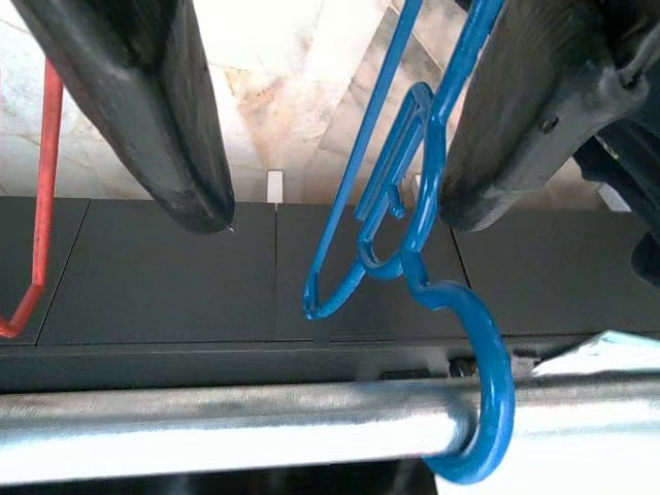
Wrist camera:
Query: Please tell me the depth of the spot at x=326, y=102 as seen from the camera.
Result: Relative to the camera, the spot at x=326, y=102 sits at a depth of 87 centimeters.
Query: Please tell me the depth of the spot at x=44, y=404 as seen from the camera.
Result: Relative to the camera, the spot at x=44, y=404 sits at a depth of 11 centimeters.
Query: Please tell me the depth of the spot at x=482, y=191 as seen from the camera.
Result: Relative to the camera, the spot at x=482, y=191 sits at a depth of 8 centimeters.
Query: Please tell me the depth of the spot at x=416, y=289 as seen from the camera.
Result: Relative to the camera, the spot at x=416, y=289 sits at a depth of 12 centimeters.
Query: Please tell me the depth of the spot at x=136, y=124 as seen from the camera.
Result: Relative to the camera, the spot at x=136, y=124 sits at a depth of 6 centimeters.
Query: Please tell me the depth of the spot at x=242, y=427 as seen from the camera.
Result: Relative to the camera, the spot at x=242, y=427 sits at a depth of 11 centimeters.
